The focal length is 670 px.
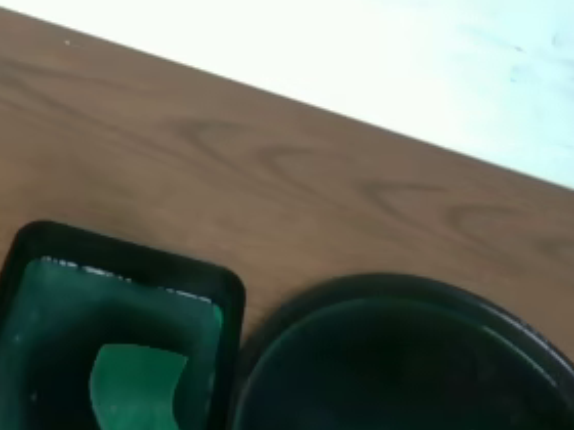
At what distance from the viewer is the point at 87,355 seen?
48.4 centimetres

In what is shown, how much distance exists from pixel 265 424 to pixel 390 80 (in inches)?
15.18

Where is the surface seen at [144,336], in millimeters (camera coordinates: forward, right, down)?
(506, -112, 95)

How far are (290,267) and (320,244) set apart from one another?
0.044m

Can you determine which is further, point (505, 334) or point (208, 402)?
point (505, 334)

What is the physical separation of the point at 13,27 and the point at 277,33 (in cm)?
27.8

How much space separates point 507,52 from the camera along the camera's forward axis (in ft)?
2.229

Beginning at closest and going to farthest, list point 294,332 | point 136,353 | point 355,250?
point 136,353 < point 294,332 < point 355,250

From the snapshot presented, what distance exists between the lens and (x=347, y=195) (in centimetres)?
68.4

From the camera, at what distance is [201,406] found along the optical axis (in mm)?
481

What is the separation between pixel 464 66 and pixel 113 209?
1.221 ft

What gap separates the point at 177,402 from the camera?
474mm

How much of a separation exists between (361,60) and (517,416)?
1.200ft

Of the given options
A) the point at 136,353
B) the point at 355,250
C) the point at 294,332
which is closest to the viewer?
the point at 136,353

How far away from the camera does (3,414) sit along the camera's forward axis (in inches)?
17.12

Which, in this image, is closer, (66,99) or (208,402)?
(208,402)

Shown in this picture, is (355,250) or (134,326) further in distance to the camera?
(355,250)

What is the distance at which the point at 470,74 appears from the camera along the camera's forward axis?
701mm

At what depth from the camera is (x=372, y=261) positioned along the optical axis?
0.641 m

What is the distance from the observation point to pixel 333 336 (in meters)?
0.566

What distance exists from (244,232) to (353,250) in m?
0.106

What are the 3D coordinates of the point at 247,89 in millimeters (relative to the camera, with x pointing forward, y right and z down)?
(734, -46, -136)

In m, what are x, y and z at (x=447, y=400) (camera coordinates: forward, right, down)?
(0.568, 0.130, 0.154)
